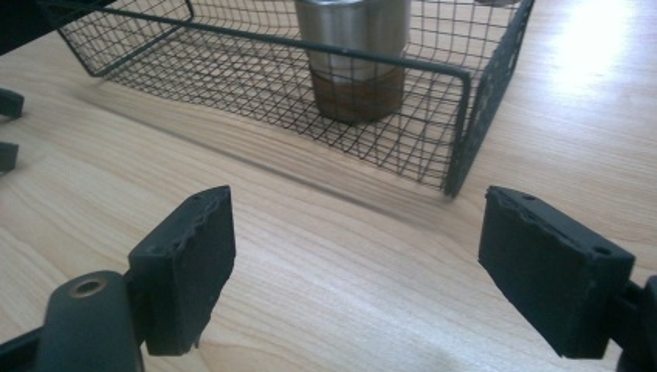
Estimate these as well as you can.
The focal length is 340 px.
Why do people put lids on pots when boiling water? A lid traps heat, so the water boils faster.
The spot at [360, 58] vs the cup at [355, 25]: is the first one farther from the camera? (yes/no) no
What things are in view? Wire basket, metal cup, wooden table, gripper fingers
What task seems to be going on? Possibly picking something from or placing it in a container
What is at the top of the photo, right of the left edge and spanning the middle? A dark wire mesh basket
